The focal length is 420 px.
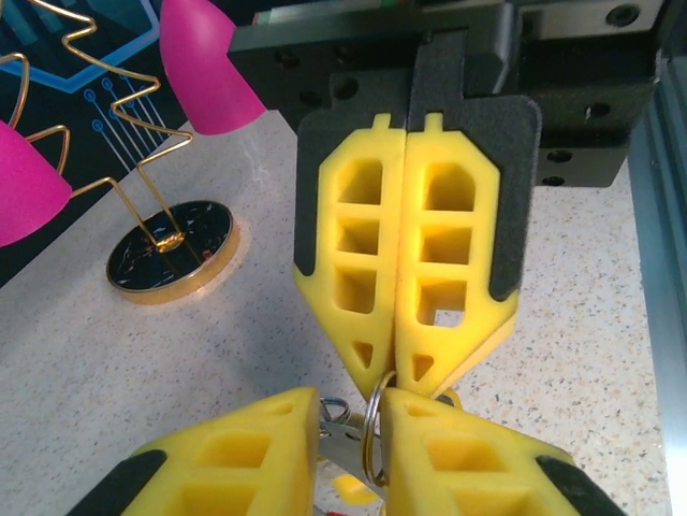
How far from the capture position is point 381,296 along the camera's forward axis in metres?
0.092

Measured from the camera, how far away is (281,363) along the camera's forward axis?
1.171ft

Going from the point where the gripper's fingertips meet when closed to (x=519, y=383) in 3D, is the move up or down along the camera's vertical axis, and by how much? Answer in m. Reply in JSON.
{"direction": "down", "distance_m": 0.056}

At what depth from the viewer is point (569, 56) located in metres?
0.103

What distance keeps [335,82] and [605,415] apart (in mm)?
283

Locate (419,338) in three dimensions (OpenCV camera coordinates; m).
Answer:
(0.016, 0.017, 0.090)

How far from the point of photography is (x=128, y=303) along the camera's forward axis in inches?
17.95

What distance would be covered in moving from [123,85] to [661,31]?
2.463ft

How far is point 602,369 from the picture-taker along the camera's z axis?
29.1cm

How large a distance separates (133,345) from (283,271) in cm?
16.4

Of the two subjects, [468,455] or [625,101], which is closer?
[468,455]

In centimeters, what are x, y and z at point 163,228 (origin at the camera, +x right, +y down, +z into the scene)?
(-21.8, -3.5, 50.6)

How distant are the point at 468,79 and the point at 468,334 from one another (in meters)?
0.052

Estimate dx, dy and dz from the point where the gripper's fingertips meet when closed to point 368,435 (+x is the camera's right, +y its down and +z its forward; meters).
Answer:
(0.004, 0.004, -0.003)

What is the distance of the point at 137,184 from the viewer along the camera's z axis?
655 millimetres

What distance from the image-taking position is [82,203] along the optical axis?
2.048 feet

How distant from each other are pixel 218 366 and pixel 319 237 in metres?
0.309

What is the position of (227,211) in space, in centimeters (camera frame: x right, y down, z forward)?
(-14.1, -5.6, 50.5)

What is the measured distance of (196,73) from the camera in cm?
34.7

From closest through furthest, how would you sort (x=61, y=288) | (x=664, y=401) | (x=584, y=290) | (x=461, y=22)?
(x=461, y=22)
(x=664, y=401)
(x=584, y=290)
(x=61, y=288)

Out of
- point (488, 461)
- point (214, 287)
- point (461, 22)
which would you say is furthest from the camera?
point (214, 287)

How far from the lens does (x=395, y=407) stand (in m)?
0.079

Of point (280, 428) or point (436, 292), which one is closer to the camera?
point (280, 428)

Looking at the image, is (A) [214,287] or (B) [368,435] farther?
(A) [214,287]

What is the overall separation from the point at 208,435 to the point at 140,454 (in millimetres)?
10

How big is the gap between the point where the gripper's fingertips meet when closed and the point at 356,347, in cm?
1.4

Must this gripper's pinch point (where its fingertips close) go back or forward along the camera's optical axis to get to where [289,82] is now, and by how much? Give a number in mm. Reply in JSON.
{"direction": "forward", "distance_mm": 20}
